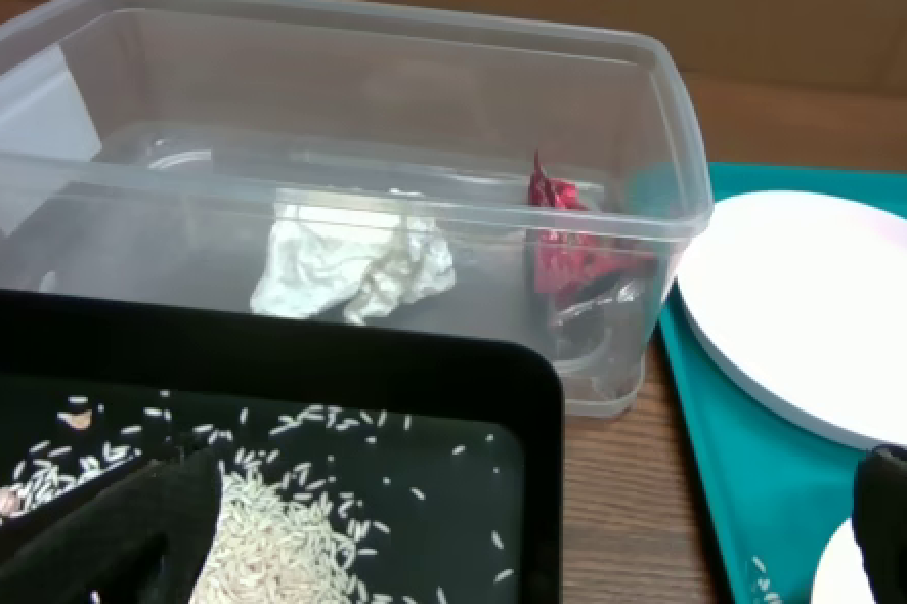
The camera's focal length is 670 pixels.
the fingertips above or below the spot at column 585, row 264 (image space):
below
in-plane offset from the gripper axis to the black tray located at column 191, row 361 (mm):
left 142, down 91
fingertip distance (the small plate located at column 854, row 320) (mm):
308
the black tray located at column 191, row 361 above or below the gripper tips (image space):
above
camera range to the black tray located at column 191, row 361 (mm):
269
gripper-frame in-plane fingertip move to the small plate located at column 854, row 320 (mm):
right 167, down 123
